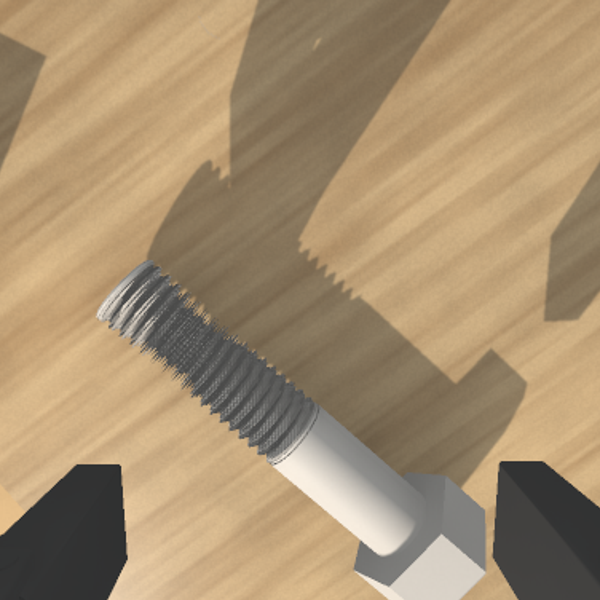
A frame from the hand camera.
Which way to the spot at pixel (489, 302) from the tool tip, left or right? Right.
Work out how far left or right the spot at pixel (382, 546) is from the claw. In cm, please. Right by 1.9 cm.
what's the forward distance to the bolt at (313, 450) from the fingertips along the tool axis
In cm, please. Approx. 1.3 cm.
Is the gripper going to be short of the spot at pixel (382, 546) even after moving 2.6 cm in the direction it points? No.
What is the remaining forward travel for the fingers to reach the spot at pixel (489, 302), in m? Approx. 0.041 m.
